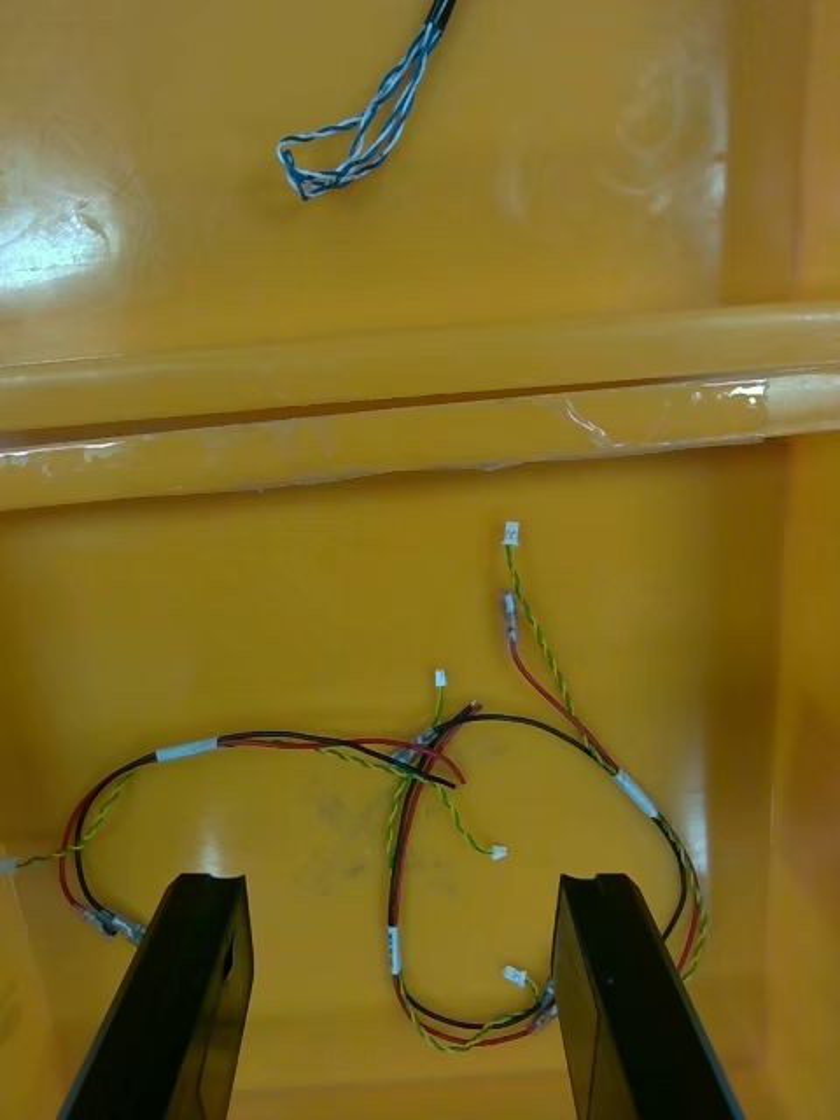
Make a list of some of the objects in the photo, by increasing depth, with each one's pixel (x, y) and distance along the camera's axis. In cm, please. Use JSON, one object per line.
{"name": "yellow plastic bin", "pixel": [266, 455], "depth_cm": 16.9}
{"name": "blue white twisted cable", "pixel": [401, 86], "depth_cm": 20.3}

